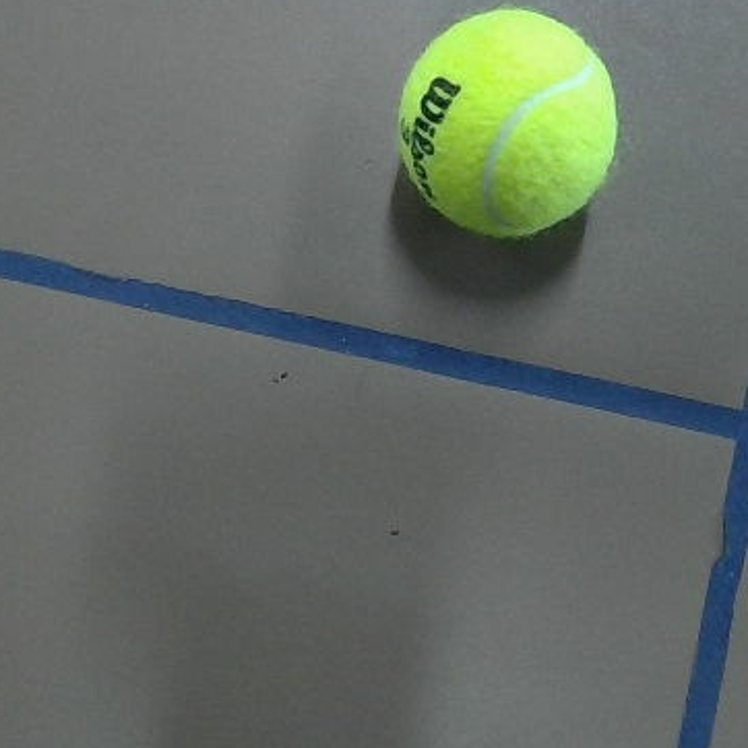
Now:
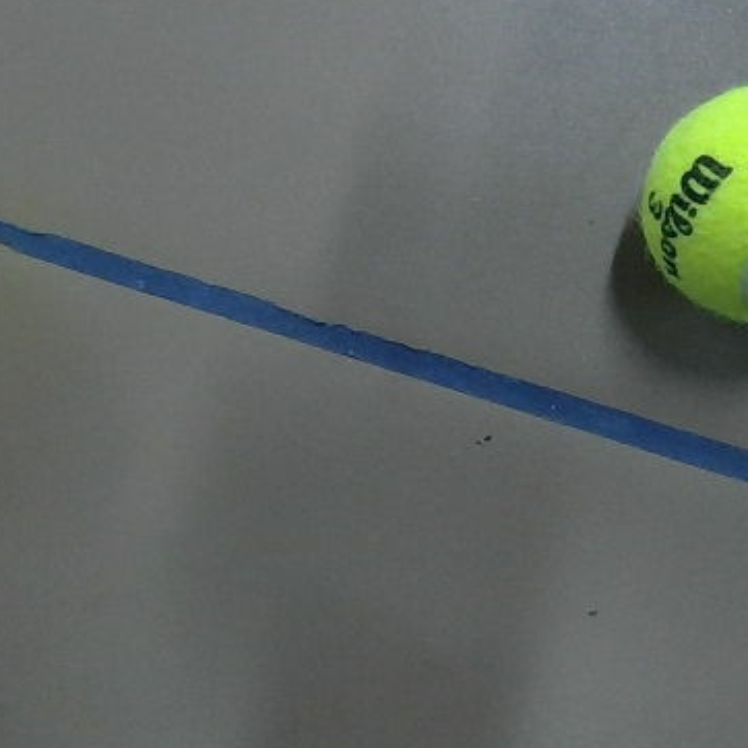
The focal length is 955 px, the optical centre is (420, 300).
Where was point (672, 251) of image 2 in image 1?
[423, 172]
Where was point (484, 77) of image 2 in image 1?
[257, 30]
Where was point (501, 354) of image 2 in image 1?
[291, 294]
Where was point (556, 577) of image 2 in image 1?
[358, 502]
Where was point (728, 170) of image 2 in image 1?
[457, 88]
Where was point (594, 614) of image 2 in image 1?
[395, 534]
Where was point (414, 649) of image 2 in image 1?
[226, 586]
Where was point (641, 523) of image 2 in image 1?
[434, 443]
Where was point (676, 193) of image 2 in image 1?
[418, 116]
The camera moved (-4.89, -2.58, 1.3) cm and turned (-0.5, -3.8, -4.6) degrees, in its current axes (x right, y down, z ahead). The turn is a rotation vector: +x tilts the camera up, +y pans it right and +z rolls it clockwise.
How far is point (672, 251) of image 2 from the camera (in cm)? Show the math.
Same point in image 1: (423, 172)
Lens distortion: small
With the camera's turn undone = (423, 172) rotated by (0.5, 3.8, 4.6) degrees = (497, 166)
Shift in x = 497 - 672 = -175 px
Pixels from centre = 497 - 420 = 77 px
Depth = (focal length * move right - pixels from centre * move ahead) / shift = (955 * (-4.89) - 77 * 1.3) / (-175) = (-4669.95 - 100.1) / (-175) = -4770.05 / (-175) = 27.3 cm
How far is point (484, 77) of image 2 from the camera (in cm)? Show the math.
Same point in image 1: (257, 30)
Lens distortion: small
With the camera's turn undone = (257, 30) rotated by (0.5, 3.8, 4.6) degrees = (343, 14)
Shift in x = 343 - 484 = -141 px
Pixels from centre = 343 - 420 = -77 px
Depth = (focal length * move right - pixels from centre * move ahead) / shift = (955 * (-4.89) - (-77) * 1.3) / (-141) = (-4669.95 - (-100.1)) / (-141) = -4569.85 / (-141) = 32.4 cm
